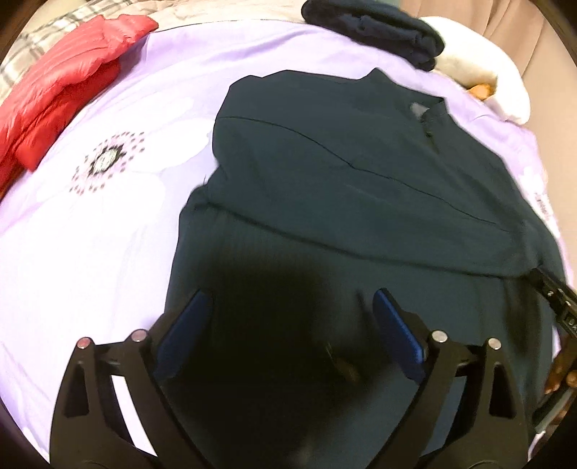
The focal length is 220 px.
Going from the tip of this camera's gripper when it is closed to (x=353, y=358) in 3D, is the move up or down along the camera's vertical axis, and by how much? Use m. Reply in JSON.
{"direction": "down", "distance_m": 0.044}

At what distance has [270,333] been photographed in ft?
0.388

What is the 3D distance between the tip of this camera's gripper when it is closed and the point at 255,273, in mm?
22

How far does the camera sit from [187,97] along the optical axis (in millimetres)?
241

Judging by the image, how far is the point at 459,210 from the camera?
192mm

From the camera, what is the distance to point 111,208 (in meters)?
0.153

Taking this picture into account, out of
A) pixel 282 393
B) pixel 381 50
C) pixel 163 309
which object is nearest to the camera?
pixel 282 393

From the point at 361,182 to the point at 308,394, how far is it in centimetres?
16.4

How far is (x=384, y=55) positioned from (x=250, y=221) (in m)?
0.440

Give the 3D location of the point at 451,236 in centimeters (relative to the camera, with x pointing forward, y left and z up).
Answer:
(17.0, -15.5, -0.7)

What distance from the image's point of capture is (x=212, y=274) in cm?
13.0

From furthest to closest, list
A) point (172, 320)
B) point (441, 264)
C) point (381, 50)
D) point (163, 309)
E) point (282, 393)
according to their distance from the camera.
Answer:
point (381, 50) → point (441, 264) → point (163, 309) → point (282, 393) → point (172, 320)

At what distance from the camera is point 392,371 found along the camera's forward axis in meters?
0.111

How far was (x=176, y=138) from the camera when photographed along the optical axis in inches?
7.94

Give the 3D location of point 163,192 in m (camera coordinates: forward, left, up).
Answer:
(0.168, 0.108, 0.032)

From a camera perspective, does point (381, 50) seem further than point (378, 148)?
Yes

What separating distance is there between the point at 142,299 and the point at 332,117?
0.795ft

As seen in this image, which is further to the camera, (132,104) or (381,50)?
(381,50)

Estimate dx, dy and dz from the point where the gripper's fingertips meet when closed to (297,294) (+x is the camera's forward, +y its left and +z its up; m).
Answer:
(0.001, -0.006, -0.005)

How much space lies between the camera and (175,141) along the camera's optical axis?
19.9 centimetres

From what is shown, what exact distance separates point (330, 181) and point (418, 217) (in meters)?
0.086

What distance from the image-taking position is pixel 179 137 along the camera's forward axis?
202 mm

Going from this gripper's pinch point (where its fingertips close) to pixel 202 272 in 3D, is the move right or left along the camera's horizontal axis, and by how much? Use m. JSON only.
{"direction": "left", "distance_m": 0.054}

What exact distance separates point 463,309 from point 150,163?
0.318 m

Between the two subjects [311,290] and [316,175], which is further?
[316,175]

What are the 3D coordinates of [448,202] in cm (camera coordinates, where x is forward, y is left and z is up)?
(19.3, -17.3, 3.0)

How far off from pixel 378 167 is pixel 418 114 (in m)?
0.206
